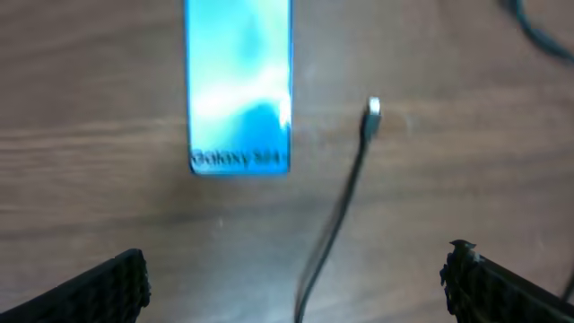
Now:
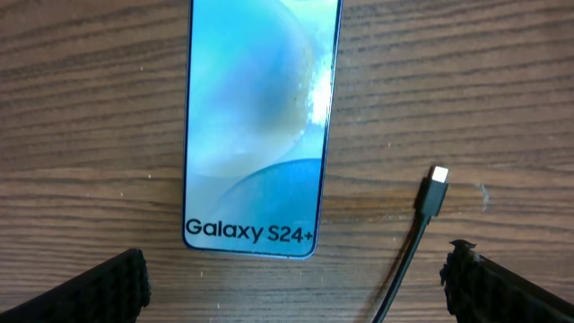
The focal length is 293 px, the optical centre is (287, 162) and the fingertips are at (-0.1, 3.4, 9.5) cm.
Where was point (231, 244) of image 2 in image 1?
[227, 168]
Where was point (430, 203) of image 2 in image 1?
[369, 128]
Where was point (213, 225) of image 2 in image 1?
[211, 153]
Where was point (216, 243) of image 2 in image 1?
[216, 169]
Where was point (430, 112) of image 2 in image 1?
[362, 58]
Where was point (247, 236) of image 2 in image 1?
[239, 160]
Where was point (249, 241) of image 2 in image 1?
[240, 165]
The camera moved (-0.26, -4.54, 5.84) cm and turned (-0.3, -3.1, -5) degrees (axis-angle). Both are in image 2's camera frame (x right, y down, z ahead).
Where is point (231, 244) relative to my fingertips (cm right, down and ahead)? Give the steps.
Same point in image 1: (227, 168)
Lens distortion: small
Without the rotation = (227, 168) rotated by (0.3, 3.1, 5) degrees = (243, 162)
Disparity in y = 162 − 244 = -82 px
Pixels from centre = 162 − 162 = 0 px
Depth = (focal length × move down − pixels from centre × move ahead) ÷ disparity = (293 × (-4.54) − 0 × 5.84) ÷ (-82) = (-1330.22 − 0) ÷ (-82) = -1330.22 ÷ (-82) = 16.2 cm
Right of the camera = (x − centre x) × depth ÷ focal length = (231 − 287) × 16.2 ÷ 293 = -3.1 cm
Down from the camera = (y − centre y) × depth ÷ focal length = (244 − 162) × 16.2 ÷ 293 = 4.5 cm
Offset = (right, down, depth) − fingertips = (-3.1, 4.5, 16.2) − (-0.1, 3.4, 9.5) = (-3.0, 1.1, 6.7) cm
Between the fingers? no
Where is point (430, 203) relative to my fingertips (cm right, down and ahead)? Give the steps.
Same point in image 1: (369, 128)
Lens distortion: small
Without the rotation = (369, 128) rotated by (0.3, 3.1, 5) degrees = (389, 134)
Disparity in y = 134 − 203 = -69 px
Pixels from centre = 134 − 162 = -28 px
Depth = (focal length × move down − pixels from centre × move ahead) ÷ disparity = (293 × (-4.54) − (-28) × 5.84) ÷ (-69) = (-1330.22 − (-163.52)) ÷ (-69) = -1166.7 ÷ (-69) = 16.9 cm
Right of the camera = (x − centre x) × depth ÷ focal length = (430 − 287) × 16.9 ÷ 293 = 8.2 cm
Down from the camera = (y − centre y) × depth ÷ focal length = (203 − 162) × 16.9 ÷ 293 = 2.4 cm
Offset = (right, down, depth) − fingertips = (8.2, 2.4, 16.9) − (-0.1, 3.4, 9.5) = (8.3, -1.0, 7.4) cm
Between the fingers? no
